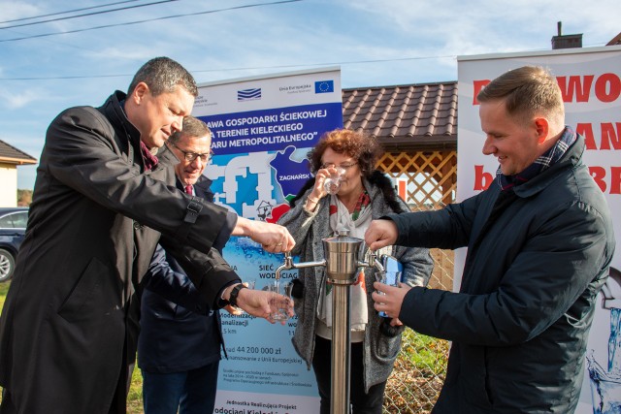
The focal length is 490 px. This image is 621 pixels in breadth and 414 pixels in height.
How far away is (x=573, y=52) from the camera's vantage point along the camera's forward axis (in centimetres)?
272

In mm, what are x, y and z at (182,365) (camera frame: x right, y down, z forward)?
(-645, 800, 2494)

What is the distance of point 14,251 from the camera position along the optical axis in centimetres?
1108

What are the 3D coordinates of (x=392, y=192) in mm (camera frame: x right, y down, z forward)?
(459, -82, 2764)

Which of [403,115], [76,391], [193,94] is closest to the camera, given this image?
[76,391]

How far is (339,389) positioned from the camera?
1.64 metres

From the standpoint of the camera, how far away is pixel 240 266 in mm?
3580

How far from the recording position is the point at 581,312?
1486 millimetres

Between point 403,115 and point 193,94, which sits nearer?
point 193,94

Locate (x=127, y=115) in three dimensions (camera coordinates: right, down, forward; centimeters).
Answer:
(-71, -35, 191)

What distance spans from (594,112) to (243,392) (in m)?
2.85

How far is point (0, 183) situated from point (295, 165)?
20.3 metres

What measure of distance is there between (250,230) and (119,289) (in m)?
0.51

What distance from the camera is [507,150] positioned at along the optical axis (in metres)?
1.57

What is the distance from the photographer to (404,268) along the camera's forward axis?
2625 millimetres

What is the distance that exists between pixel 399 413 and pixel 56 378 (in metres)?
2.95

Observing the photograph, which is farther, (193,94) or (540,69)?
(193,94)

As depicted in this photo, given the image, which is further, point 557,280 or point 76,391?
point 76,391

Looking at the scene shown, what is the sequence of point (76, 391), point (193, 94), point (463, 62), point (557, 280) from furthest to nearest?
1. point (463, 62)
2. point (193, 94)
3. point (76, 391)
4. point (557, 280)

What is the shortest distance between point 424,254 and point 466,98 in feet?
3.15

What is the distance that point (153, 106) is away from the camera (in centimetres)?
189

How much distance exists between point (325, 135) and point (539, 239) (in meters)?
1.74

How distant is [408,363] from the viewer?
475cm
